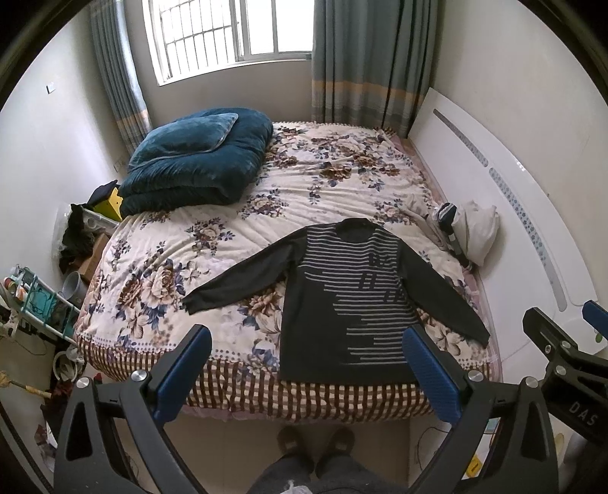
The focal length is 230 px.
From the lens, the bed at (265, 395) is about 21.5 inches away.
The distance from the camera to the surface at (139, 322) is 25.9 inches.
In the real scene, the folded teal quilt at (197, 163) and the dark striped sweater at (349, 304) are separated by 33.1 inches, point to point.
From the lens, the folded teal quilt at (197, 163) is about 34.6 inches away.
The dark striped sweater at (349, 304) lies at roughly 28.4 inches from the camera.
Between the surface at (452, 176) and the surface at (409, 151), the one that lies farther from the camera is the surface at (409, 151).
